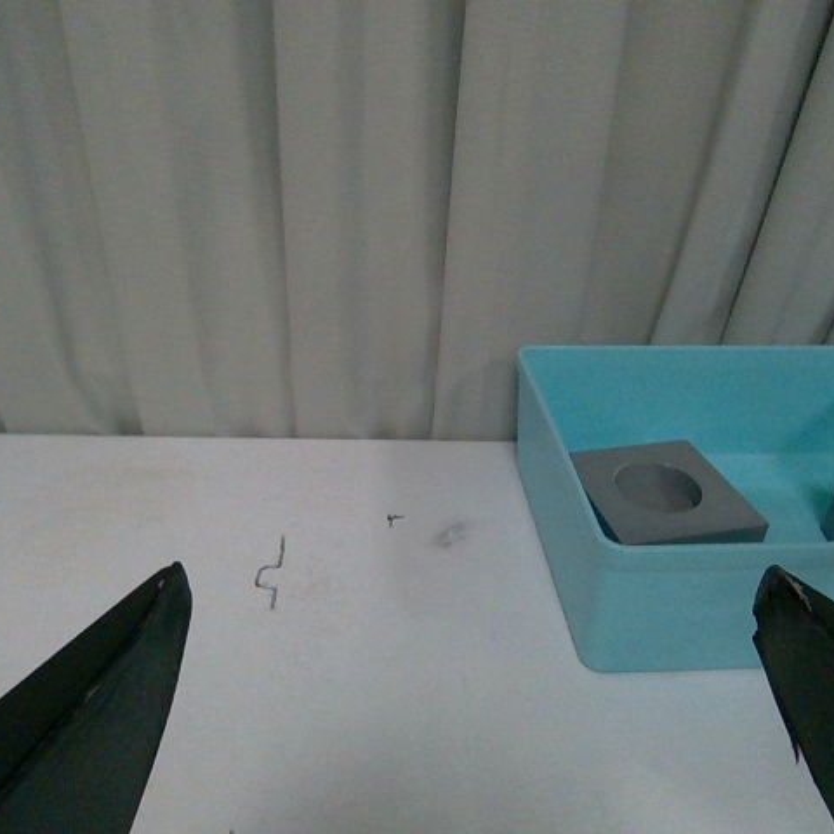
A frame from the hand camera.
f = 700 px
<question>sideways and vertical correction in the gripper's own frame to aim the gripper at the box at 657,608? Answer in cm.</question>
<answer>13.0 centimetres to the right; 19.7 centimetres down.</answer>
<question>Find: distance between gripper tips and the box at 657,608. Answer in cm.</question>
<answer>30.3 centimetres.</answer>
